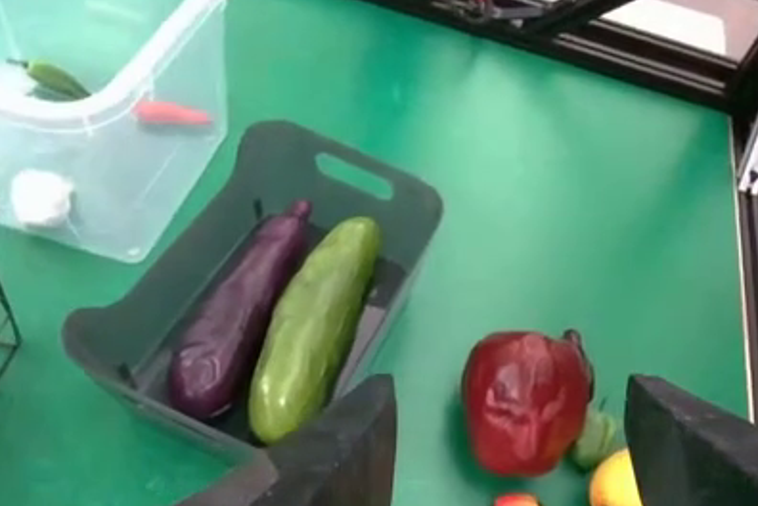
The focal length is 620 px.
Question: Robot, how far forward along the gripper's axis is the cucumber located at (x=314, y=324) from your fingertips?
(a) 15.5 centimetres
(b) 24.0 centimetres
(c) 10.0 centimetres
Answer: (b)

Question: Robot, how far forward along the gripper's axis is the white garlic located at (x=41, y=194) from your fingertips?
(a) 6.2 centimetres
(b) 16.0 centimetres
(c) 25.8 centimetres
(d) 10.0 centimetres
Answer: (c)

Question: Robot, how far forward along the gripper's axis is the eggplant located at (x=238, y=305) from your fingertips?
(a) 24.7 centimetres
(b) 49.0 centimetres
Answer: (a)

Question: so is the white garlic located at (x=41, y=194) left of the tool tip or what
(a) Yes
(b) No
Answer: (a)

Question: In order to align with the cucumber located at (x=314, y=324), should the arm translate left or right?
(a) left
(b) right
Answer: (a)

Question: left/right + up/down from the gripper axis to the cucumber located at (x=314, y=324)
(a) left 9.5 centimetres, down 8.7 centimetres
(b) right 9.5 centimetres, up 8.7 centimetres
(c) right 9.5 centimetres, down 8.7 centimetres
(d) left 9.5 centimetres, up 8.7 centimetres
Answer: (a)

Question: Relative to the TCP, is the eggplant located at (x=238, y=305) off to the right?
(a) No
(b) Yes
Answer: (a)

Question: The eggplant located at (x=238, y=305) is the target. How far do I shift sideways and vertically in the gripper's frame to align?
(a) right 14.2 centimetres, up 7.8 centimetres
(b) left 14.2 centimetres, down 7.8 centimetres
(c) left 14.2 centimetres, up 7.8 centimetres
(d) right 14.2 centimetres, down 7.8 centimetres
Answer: (b)

